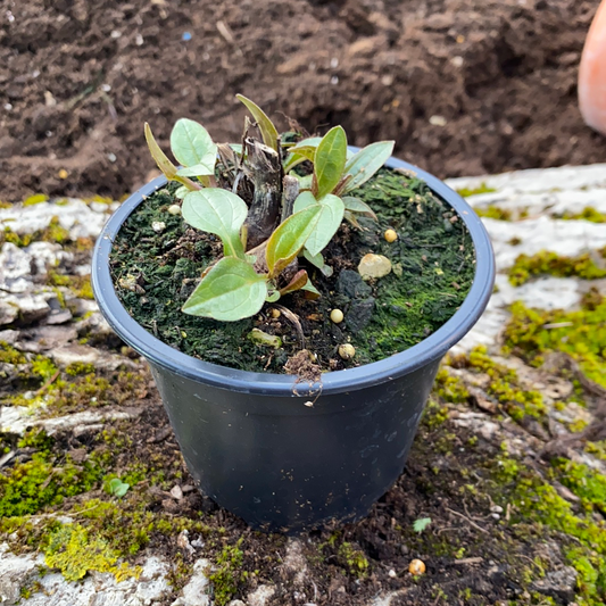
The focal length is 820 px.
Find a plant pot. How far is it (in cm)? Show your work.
Pixel: (280, 417)
Edges: (171, 417), (426, 397)
Span in pixels = sqrt((426 - 171)**2 + (417 - 397)**2) = 256 px
Real span ~ 8.9 cm
Depth = focal length * real span / span in pixels = 820 * 8.9 / 256 = 28.5 cm
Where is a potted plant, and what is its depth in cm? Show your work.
Pixel: (283, 315)
Edges: (242, 97), (334, 520)
Span in pixels = sqrt((334 - 242)**2 + (520 - 97)**2) = 433 px
Real span ~ 14.8 cm
Depth = focal length * real span / span in pixels = 820 * 14.8 / 433 = 28.0 cm
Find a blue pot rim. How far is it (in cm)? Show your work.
Pixel: (285, 382)
Edges: (108, 321), (487, 304)
Span in pixels = sqrt((487 - 108)**2 + (321 - 304)**2) = 379 px
Real span ~ 12.1 cm
Depth = focal length * real span / span in pixels = 820 * 12.1 / 379 = 26.2 cm
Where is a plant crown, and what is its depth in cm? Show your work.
Pixel: (265, 207)
Edges: (183, 307), (392, 141)
Span in pixels = sqrt((392 - 183)**2 + (307 - 141)**2) = 267 px
Real span ~ 8.9 cm
Depth = focal length * real span / span in pixels = 820 * 8.9 / 267 = 27.3 cm
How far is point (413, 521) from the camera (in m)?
0.337
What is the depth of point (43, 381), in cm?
35.7
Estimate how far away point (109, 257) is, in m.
0.291
